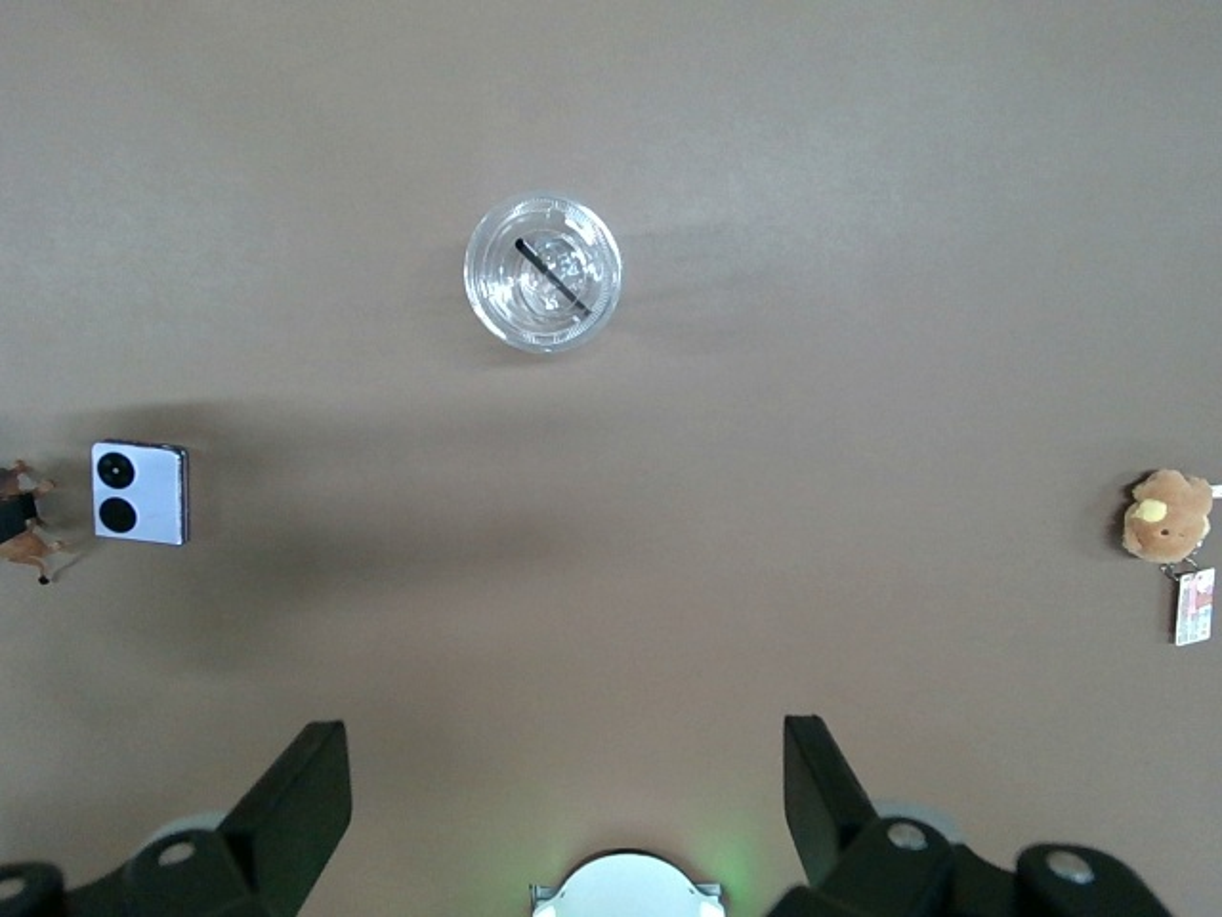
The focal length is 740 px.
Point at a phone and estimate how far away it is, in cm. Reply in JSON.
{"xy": [140, 493], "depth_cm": 62.7}
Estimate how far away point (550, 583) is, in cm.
65.4
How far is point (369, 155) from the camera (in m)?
0.580
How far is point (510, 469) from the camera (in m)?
0.632
